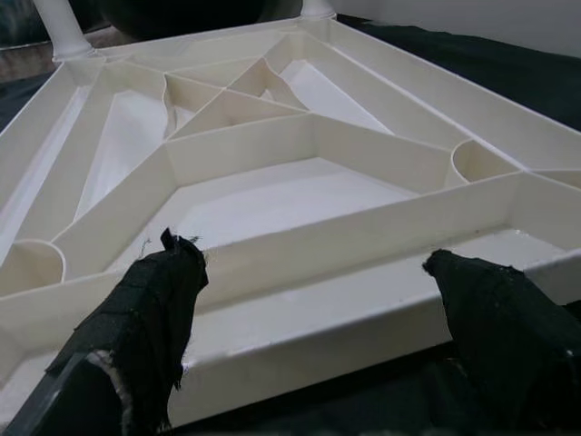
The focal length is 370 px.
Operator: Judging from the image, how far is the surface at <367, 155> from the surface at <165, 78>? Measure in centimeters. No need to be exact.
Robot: 21
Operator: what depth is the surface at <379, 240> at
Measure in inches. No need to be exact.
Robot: 6
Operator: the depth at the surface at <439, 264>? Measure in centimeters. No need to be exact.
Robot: 10
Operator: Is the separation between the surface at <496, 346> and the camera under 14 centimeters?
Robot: Yes
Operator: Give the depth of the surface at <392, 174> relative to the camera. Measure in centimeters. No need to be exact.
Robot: 22
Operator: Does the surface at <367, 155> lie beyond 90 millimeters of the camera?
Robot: Yes
